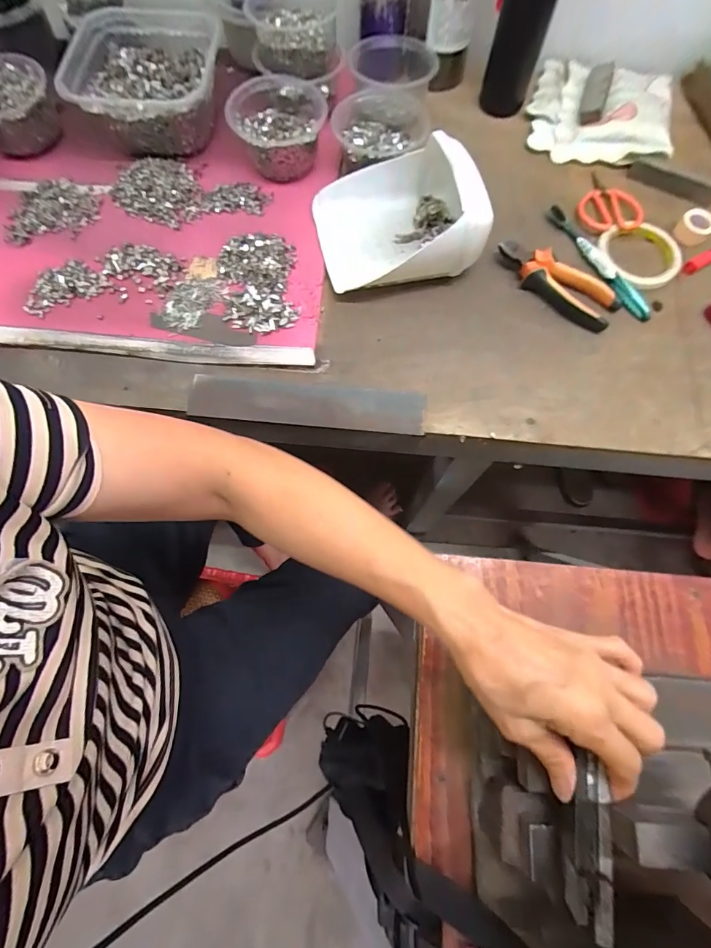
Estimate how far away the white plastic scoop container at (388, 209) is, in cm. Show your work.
Opposite edges: (324, 265), (485, 185)
Actual size parallel to the image plane ≈ 19.9 cm
Size in pixels = √((485 - 324)² + (265 - 185)²) = 180 px
Focal length ≈ 420 px
Depth = focal length · actual size / size in pixels = 420 · 19.9 / 180 = 46.4 cm
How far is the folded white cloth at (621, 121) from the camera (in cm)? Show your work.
Opposite edges: (524, 110), (671, 110)
Actual size parallel to the image plane ≈ 20.2 cm
Size in pixels = 671 - 524 = 147 px
Depth = focal length · actual size / size in pixels = 420 · 20.2 / 147 = 57.7 cm
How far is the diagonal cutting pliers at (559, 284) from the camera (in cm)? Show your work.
Opposite edges: (500, 242), (612, 308)
Actual size parallel to the image plane ≈ 15.0 cm
Size in pixels = √((612 - 500)² + (308 - 242)²) = 130 px
Depth = focal length · actual size / size in pixels = 420 · 15.0 / 130 = 48.5 cm
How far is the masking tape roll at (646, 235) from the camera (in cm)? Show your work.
Opposite edges: (615, 225), (663, 287)
Actual size parallel to the image plane ≈ 9.5 cm
Size in pixels = √((663 - 615)² + (287 - 225)²) = 78 px
Depth = focal length · actual size / size in pixels = 420 · 9.5 / 78 = 51.2 cm
